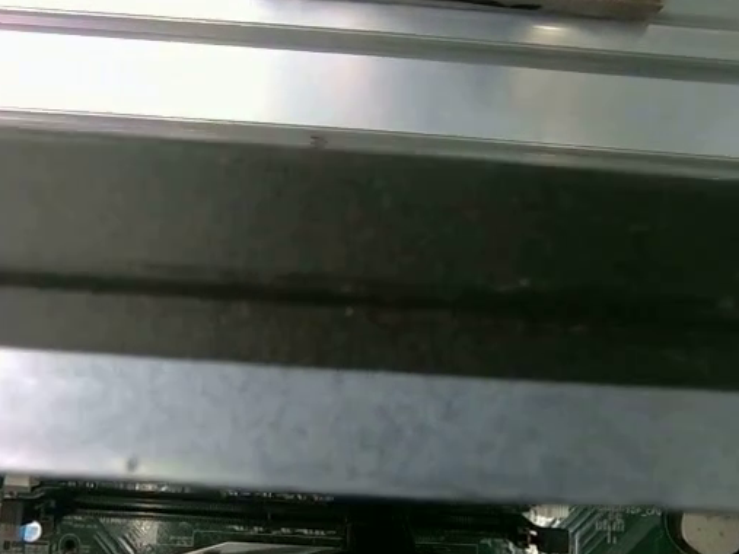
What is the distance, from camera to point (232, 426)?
35 mm

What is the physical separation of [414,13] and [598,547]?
198mm

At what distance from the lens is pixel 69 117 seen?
212 mm

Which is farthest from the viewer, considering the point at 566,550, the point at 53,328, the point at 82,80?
the point at 82,80

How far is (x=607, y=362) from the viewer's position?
0.04 metres

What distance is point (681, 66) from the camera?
0.776 feet

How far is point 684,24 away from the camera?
238mm

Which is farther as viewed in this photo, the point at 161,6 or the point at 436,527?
the point at 161,6

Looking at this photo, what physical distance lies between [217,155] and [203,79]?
199mm

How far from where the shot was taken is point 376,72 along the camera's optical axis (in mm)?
225

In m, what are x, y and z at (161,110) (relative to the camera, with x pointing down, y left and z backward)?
(-0.063, 0.078, -0.216)

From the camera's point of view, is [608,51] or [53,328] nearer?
[53,328]

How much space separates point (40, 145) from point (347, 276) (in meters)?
0.02

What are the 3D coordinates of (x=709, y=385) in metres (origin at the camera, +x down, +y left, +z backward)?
(0.007, -0.021, -0.037)

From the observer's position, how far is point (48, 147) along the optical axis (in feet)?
0.13

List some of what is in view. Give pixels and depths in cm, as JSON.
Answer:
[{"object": "grey case wall", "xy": [346, 411], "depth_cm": 3.6}, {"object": "coin battery", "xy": [713, 532], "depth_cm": 17.3}]

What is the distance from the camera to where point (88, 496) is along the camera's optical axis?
0.541 feet
